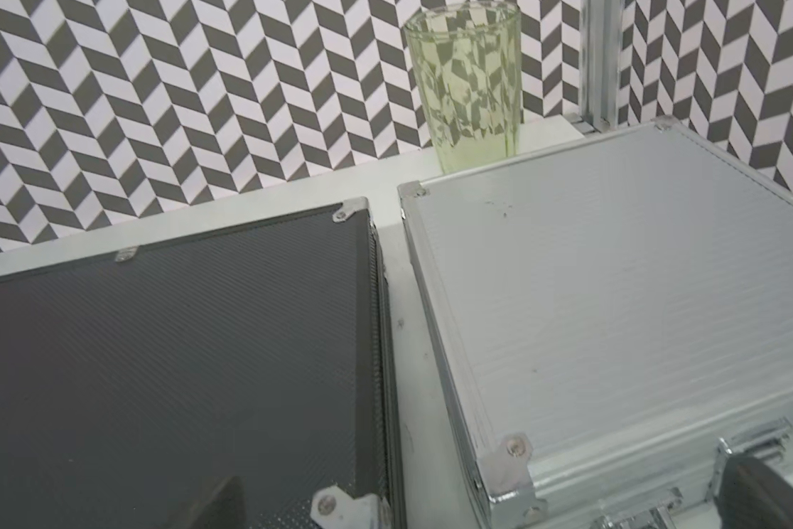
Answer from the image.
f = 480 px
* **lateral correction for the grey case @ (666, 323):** right
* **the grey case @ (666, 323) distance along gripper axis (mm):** 105
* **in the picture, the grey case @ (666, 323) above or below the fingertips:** above
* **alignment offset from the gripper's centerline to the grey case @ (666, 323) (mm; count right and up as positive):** [97, -47]
